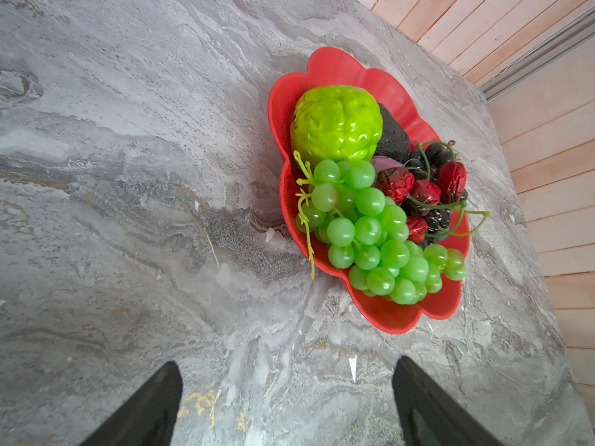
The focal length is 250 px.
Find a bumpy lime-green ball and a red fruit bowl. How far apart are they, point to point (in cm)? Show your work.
Bumpy lime-green ball: pixel (337, 123), depth ≈ 18.4 cm
Red fruit bowl: pixel (332, 68), depth ≈ 23.8 cm
Gap in the image plane ≈ 7.0 cm
Depth gap = 23.8 − 18.4 = 5.4 cm
Straight-line distance = √(gap in the image plane² + depth gap²) = √(7.0² + 5.4²) = 8.8 cm
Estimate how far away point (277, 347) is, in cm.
19.2
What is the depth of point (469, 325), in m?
0.33
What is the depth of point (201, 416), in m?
0.16
